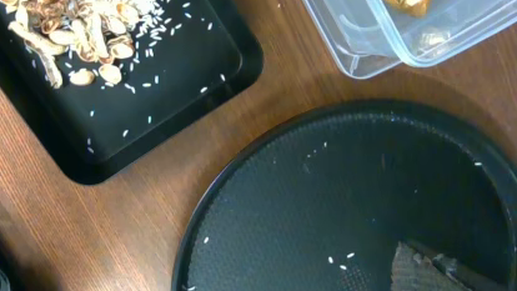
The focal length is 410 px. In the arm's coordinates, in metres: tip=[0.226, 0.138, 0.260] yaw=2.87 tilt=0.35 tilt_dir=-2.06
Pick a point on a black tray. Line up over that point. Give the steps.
Black tray: pixel (212, 60)
Where the gripper would land: (173, 122)
Offset right in the image ≈ 0.034 m
Offset up in the image ≈ 0.055 m
Image right, in the arm's axes = (cos(yaw), sin(yaw)) = (cos(2.87), sin(2.87)) = (-0.963, 0.268)
Image up, in the arm's axes = (-sin(yaw), cos(yaw)) = (-0.268, -0.963)
Move = offset right × image right + offset up × image up = 0.034 × (-0.963, 0.268) + 0.055 × (-0.268, -0.963) = (-0.047, -0.044) m
New position = tip + move = (0.226, 0.138) + (-0.047, -0.044) = (0.179, 0.094) m
Distance to move = √((-0.047)² + (-0.044)²) = 0.064 m
Lined up to begin with (within 0.02 m)? 0.064 ≥ 0.02, so no
